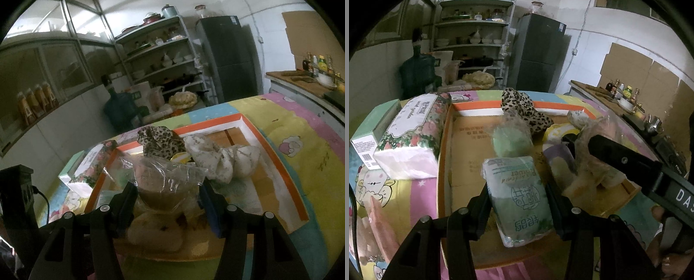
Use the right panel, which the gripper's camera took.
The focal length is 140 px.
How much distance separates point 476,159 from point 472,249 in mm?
109

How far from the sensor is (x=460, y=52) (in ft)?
4.852

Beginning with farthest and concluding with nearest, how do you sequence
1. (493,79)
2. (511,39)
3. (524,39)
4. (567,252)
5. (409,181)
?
1. (511,39)
2. (524,39)
3. (493,79)
4. (409,181)
5. (567,252)

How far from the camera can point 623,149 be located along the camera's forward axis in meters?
0.077

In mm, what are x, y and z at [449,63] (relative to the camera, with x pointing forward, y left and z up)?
(960, 648, 718)

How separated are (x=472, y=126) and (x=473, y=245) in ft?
0.575

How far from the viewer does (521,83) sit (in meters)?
1.814

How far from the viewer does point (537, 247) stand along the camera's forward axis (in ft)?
0.314

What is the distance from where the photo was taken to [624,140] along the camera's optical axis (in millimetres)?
299

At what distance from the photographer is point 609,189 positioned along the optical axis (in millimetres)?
163

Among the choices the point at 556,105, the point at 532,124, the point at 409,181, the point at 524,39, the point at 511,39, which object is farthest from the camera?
the point at 511,39

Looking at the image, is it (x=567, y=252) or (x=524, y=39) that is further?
(x=524, y=39)

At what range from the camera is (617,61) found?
1.014 m

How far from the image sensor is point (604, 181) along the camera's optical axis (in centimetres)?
15.8

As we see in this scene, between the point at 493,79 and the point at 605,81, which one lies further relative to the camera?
the point at 605,81

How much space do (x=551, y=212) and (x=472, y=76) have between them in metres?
1.240

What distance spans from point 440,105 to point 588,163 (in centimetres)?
19.7

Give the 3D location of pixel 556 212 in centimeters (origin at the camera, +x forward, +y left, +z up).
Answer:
(7.9, -2.4, -4.8)

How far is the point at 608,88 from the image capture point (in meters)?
1.178

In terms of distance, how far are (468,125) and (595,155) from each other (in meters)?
0.191

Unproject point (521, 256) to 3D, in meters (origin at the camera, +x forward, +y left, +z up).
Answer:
(0.087, 0.000, -0.103)

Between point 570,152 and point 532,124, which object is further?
point 532,124

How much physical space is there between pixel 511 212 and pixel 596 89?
4.291ft
